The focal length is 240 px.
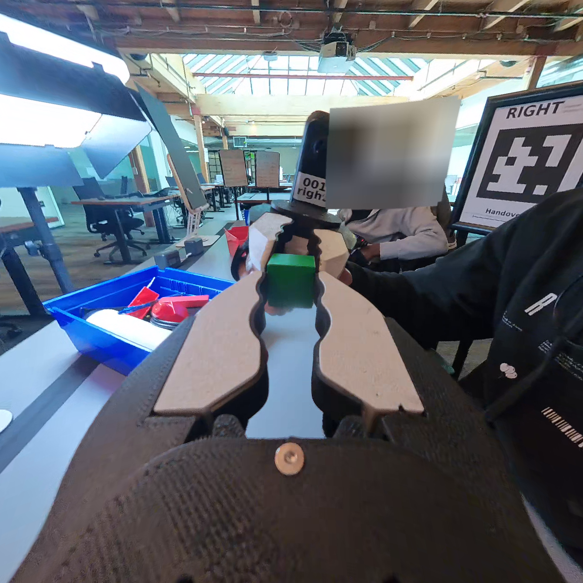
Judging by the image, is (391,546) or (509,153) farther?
(509,153)

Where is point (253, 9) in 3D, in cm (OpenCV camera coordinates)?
(-52.3, -384.6, 333.3)

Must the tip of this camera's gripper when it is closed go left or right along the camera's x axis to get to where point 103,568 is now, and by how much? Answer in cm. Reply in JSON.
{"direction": "left", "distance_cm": 2.8}

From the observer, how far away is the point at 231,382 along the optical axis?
0.227 feet

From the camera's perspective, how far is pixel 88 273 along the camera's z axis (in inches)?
109.63

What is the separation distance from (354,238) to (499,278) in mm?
267

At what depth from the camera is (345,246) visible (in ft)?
0.626

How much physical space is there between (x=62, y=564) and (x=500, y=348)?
0.408 metres

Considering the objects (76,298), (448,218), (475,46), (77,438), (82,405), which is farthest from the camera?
(475,46)

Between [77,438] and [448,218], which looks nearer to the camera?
[77,438]

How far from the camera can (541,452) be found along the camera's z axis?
24.4cm

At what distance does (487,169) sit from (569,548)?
2.342 ft

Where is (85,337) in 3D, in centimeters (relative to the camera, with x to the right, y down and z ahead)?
(-32.6, 7.3, 38.7)

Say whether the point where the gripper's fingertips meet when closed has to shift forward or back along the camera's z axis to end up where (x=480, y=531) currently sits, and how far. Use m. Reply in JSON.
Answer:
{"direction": "back", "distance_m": 0.103}

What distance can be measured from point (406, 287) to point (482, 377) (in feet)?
0.550

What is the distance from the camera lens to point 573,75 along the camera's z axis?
4060 mm

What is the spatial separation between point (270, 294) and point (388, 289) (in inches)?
12.60

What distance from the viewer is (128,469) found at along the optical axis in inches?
2.02

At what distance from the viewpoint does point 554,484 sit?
227 mm

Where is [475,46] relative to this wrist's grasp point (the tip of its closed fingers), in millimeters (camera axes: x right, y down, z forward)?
(2938, -3906, 3771)

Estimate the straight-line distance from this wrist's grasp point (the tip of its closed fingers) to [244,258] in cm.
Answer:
13.5

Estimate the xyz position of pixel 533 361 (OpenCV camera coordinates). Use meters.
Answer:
(0.275, 0.079, 0.277)

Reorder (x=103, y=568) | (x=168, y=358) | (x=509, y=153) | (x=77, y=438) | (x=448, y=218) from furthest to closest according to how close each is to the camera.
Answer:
1. (x=448, y=218)
2. (x=509, y=153)
3. (x=77, y=438)
4. (x=168, y=358)
5. (x=103, y=568)

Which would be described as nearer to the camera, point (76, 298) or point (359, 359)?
point (359, 359)

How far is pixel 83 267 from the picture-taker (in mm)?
2973

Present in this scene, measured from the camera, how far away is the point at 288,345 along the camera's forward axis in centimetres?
46.5
